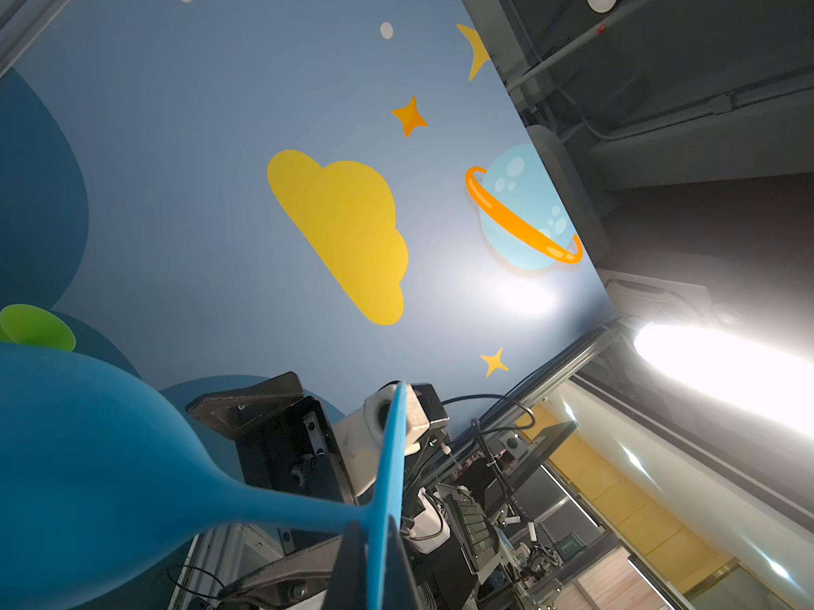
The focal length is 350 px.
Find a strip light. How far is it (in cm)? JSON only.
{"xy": [746, 381], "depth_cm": 50.5}
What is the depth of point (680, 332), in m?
0.598
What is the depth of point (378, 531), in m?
0.084
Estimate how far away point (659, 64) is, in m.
2.253
